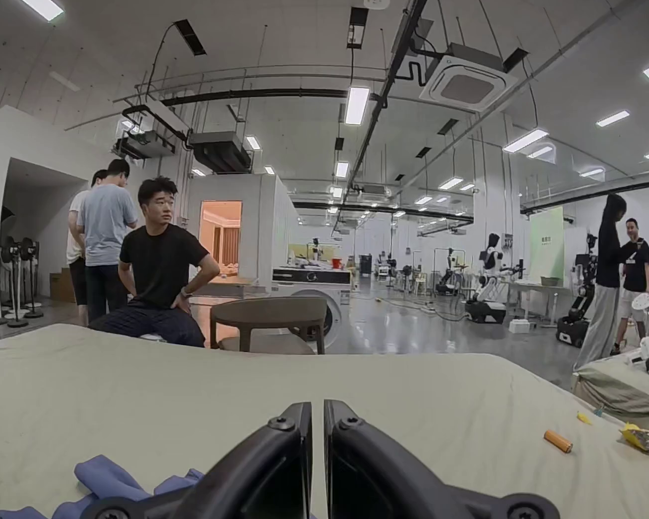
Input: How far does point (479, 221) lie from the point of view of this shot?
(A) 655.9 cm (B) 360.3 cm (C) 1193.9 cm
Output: A
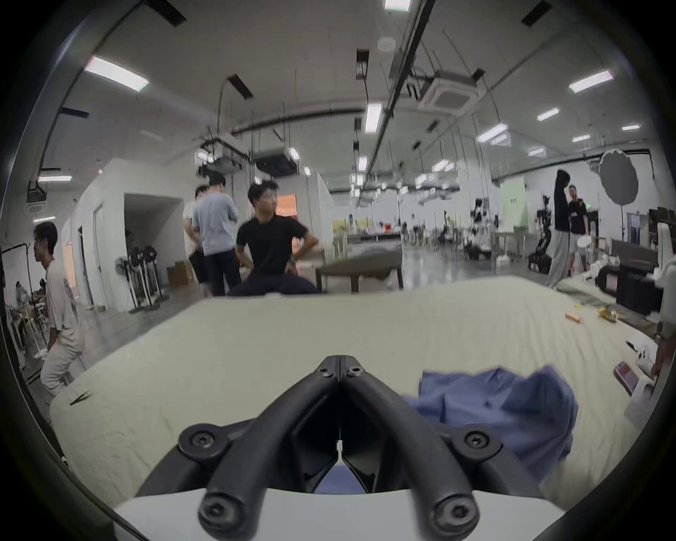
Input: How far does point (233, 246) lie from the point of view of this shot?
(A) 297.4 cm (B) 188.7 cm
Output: B
